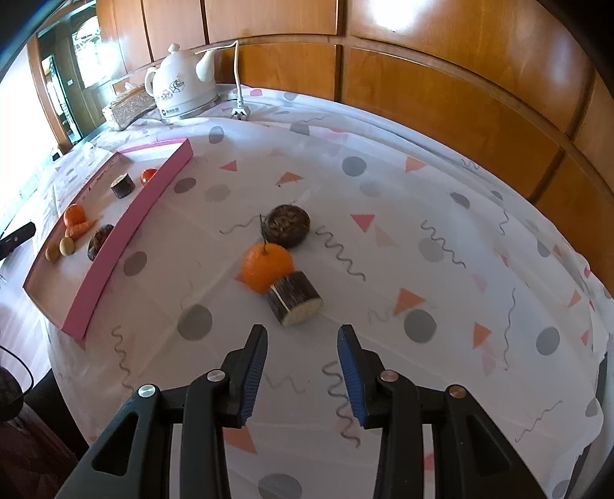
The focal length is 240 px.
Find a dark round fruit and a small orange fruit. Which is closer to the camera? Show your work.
Dark round fruit: pixel (284, 227), depth: about 20.5 cm
Small orange fruit: pixel (267, 262), depth: about 17.2 cm
Depths: 17.2 < 20.5
Closer to the camera: small orange fruit
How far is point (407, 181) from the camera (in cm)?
25.1
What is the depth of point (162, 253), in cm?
21.1
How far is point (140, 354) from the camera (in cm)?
15.7
